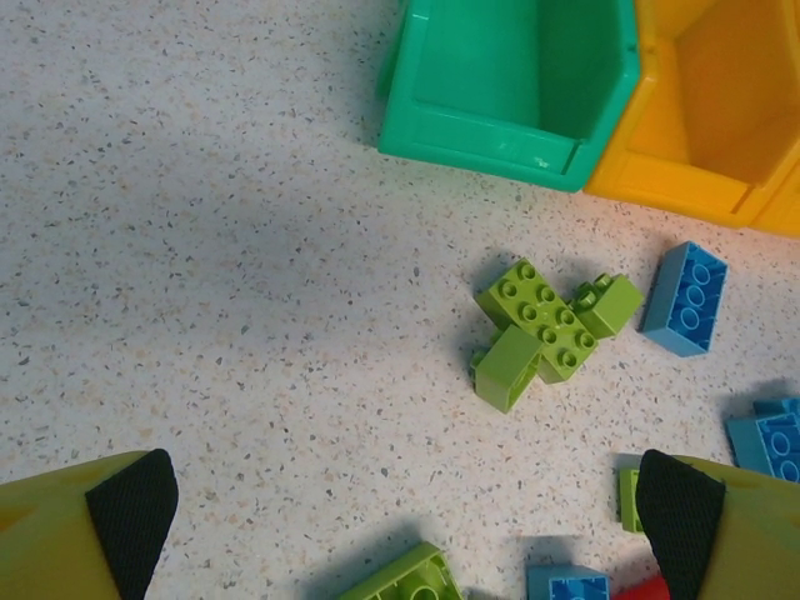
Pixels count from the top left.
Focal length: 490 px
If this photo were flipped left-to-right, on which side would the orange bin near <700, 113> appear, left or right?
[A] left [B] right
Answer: A
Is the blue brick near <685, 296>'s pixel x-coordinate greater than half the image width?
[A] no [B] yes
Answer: B
